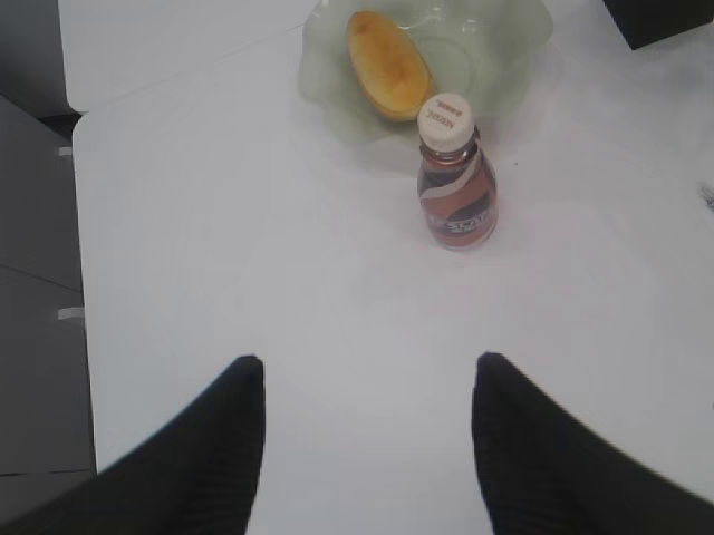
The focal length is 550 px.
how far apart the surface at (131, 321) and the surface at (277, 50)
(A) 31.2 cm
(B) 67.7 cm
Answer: A
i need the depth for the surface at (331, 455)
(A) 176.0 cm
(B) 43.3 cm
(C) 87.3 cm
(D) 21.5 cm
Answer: B
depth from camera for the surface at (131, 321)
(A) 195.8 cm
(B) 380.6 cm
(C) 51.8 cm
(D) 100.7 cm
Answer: C
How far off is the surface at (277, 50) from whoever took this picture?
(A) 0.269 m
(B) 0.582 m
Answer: B
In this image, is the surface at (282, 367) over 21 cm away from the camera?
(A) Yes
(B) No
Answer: A
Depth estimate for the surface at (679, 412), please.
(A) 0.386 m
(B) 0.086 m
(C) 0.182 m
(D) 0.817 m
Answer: A
